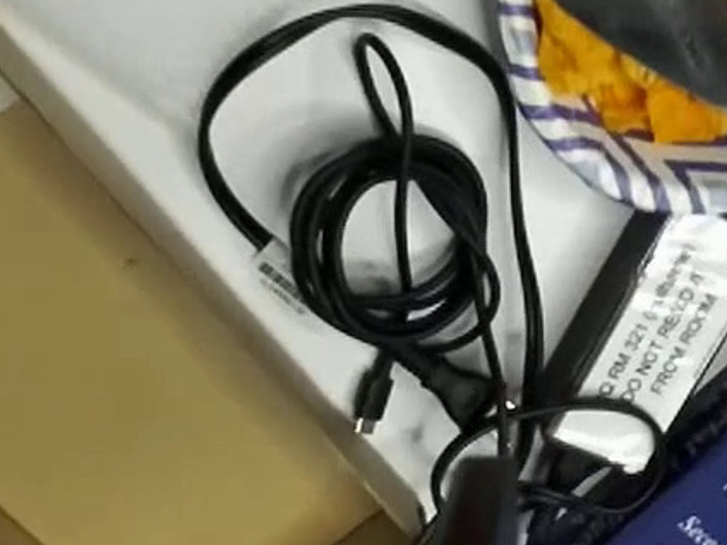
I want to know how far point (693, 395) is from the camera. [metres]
0.496
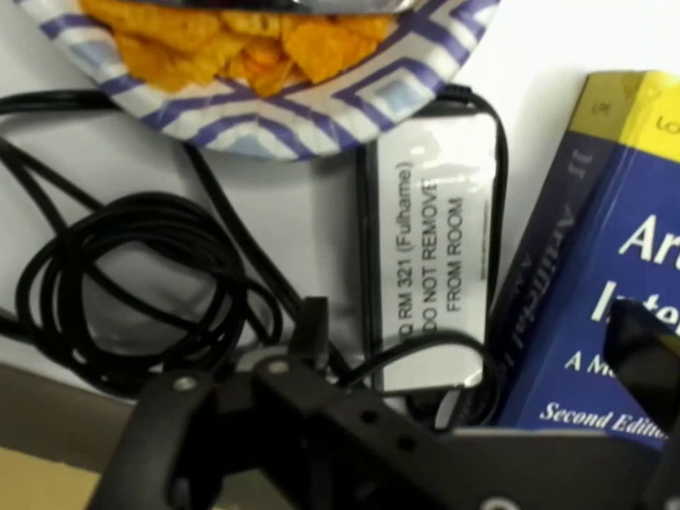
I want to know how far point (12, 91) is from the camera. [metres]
0.184
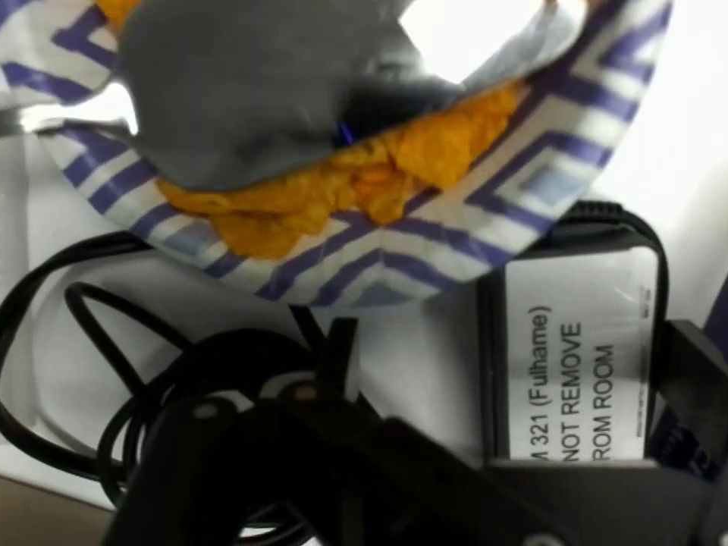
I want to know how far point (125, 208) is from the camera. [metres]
0.133
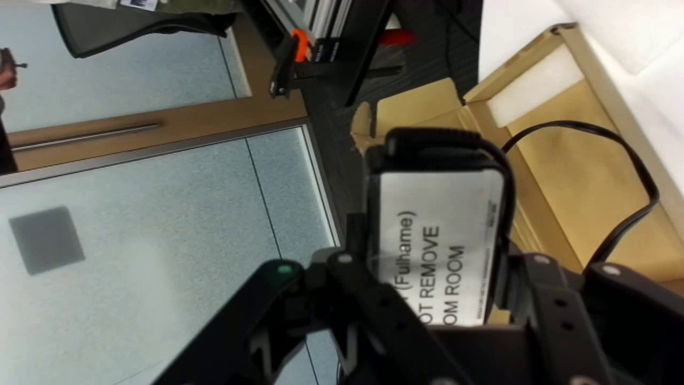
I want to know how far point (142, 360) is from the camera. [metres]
1.862
